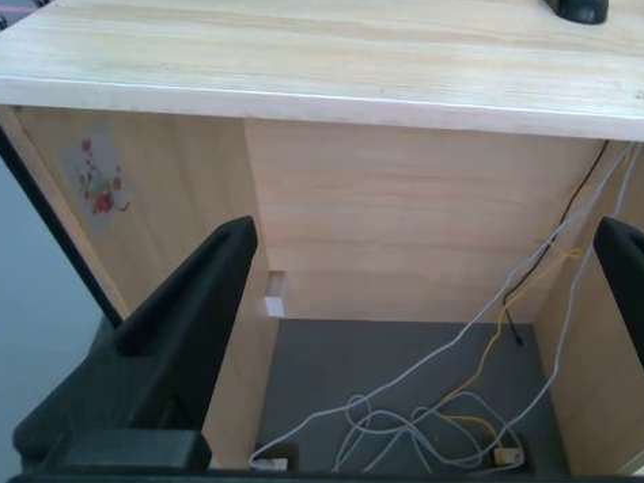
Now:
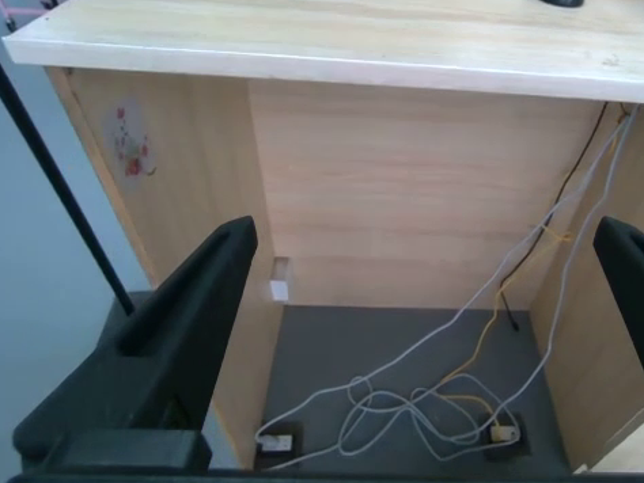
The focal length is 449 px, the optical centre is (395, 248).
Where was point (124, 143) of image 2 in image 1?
[91, 178]
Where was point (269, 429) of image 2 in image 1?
[263, 453]
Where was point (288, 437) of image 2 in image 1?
[283, 461]
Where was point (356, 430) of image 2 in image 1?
[354, 453]
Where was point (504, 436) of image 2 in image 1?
[508, 459]
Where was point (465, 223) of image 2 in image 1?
[468, 237]
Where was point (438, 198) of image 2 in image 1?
[440, 213]
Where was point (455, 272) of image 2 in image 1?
[458, 286]
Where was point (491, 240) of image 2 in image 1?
[495, 255]
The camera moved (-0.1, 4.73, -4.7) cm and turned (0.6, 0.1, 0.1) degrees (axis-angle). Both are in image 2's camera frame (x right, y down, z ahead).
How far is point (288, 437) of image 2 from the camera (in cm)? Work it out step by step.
In image 1: (283, 461)
Lens distortion: small
Without the rotation = (283, 461) rotated by (-0.6, -0.1, -0.1) degrees = (282, 467)
Parallax in y = 467 - 437 = 30 px
Pixels from centre = 467 - 248 = 219 px
Depth = (focal length * move down - pixels from centre * move ahead) / parallax = (449 * 4.73 - 219 * (-4.7)) / 30 = (2123.77 - (-1029.3)) / 30 = 3153.07 / 30 = 105.1 cm
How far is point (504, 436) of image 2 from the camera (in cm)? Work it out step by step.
In image 1: (508, 459)
Lens distortion: small
Without the rotation = (508, 459) rotated by (-0.6, -0.1, -0.1) degrees = (508, 464)
Parallax in y = 464 - 436 = 28 px
Pixels from centre = 464 - 248 = 216 px
Depth = (focal length * move down - pixels from centre * move ahead) / parallax = (449 * 4.73 - 216 * (-4.7)) / 28 = (2123.77 - (-1015.2)) / 28 = 3138.97 / 28 = 112.1 cm
